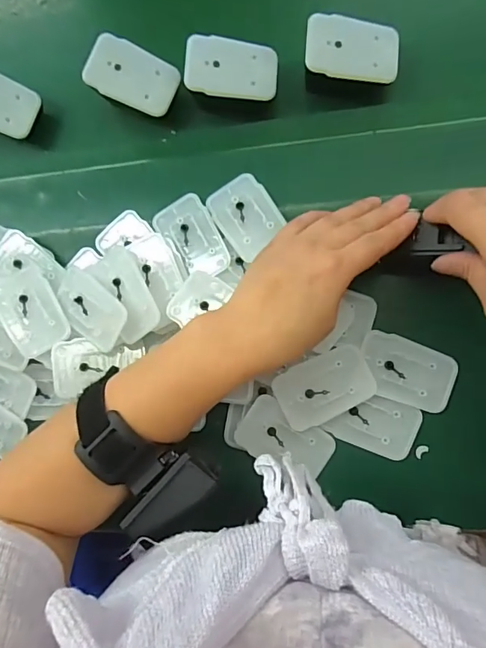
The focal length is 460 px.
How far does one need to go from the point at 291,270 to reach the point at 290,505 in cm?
13.3

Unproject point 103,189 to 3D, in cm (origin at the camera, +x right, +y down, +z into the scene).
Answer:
(-11.6, -11.3, 38.0)

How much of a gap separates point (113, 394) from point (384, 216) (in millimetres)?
214

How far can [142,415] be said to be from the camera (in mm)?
270

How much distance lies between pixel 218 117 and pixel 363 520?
1.067ft

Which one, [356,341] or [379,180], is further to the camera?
[379,180]

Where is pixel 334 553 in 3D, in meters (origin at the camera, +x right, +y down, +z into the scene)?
(0.039, 0.098, 0.194)

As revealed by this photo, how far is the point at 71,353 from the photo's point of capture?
1.167ft

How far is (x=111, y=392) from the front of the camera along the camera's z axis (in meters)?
0.281

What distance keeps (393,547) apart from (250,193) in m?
0.255

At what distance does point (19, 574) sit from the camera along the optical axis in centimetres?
23.6

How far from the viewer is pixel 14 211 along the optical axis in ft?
1.264

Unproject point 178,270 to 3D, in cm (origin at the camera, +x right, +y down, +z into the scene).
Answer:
(-4.9, -4.1, 34.8)

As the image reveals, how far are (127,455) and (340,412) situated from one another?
0.156m

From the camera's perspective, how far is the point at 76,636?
177mm

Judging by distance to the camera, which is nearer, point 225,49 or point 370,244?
point 370,244

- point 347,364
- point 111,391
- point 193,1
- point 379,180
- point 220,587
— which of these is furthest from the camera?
point 379,180

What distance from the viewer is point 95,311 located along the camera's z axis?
352mm

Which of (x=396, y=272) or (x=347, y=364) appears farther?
(x=396, y=272)

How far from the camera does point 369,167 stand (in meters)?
0.745

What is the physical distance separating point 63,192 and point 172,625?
1.076 ft

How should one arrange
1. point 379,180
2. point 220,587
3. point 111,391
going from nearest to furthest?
point 220,587, point 111,391, point 379,180

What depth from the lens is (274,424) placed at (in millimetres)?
343
